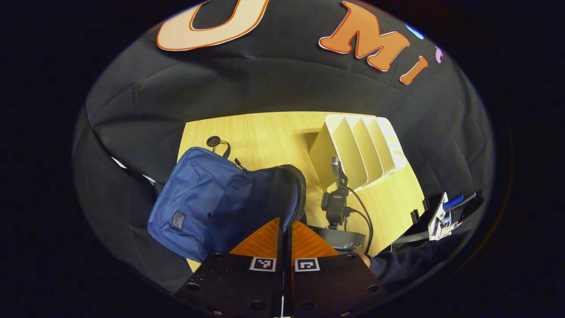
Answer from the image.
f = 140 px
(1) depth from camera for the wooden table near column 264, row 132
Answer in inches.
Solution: 22.6 in
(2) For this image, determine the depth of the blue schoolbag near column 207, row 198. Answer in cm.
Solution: 31.1 cm
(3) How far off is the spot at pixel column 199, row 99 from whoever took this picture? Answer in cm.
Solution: 41.3 cm
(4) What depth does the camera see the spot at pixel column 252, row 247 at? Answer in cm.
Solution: 8.4 cm
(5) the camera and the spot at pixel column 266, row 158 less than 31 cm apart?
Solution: no
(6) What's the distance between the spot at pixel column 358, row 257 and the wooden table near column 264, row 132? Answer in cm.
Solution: 56.5 cm
